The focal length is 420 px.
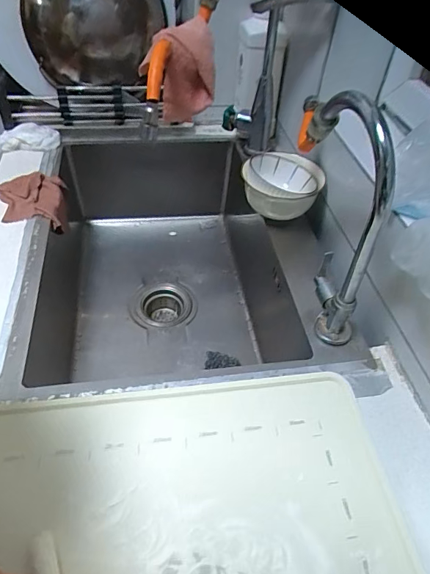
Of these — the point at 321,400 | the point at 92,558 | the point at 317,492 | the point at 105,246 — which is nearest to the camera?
the point at 92,558

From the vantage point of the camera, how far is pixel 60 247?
0.93m

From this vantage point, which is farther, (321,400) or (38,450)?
(321,400)

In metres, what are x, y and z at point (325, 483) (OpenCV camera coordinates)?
(0.113, 0.200, 0.428)

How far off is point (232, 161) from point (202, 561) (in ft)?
2.62

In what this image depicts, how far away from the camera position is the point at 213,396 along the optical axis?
48.7 centimetres

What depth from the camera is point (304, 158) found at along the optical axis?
0.69 m

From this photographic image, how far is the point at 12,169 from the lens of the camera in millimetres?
847

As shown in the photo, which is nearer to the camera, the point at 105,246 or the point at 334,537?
the point at 334,537

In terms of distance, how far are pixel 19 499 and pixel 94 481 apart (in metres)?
0.07

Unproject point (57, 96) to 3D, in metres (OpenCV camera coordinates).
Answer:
(-0.300, -0.363, 0.802)

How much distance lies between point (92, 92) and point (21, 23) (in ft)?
0.54

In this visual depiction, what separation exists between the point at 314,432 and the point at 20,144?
74.1cm

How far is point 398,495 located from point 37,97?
0.87 metres

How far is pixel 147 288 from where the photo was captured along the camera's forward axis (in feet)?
2.79

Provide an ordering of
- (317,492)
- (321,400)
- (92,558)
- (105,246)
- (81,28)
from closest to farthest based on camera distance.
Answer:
1. (92,558)
2. (317,492)
3. (321,400)
4. (81,28)
5. (105,246)

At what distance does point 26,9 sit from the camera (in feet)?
2.53

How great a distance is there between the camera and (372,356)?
21.15 inches

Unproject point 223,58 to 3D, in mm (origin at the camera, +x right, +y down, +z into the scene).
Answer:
(18, -480, 882)

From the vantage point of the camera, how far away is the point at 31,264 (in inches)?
24.24

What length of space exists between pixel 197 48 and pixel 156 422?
0.49 meters

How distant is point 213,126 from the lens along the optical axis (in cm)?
91.5

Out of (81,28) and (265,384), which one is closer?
(265,384)
